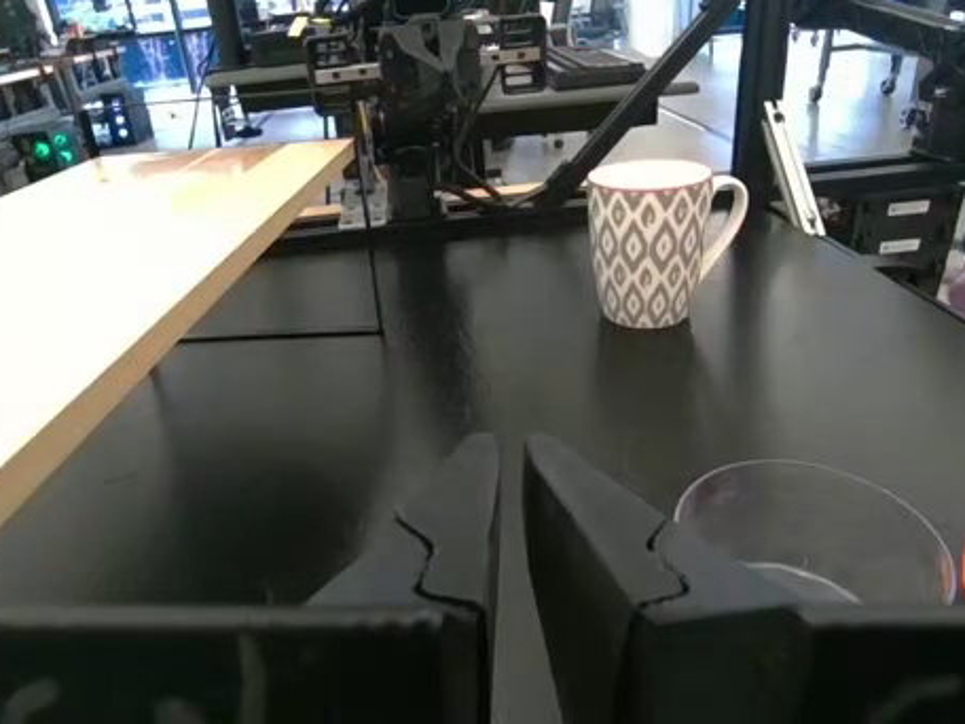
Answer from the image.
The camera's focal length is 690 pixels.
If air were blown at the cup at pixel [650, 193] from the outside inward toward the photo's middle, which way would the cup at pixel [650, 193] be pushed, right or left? left
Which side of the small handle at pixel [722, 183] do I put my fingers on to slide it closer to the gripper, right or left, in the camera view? right
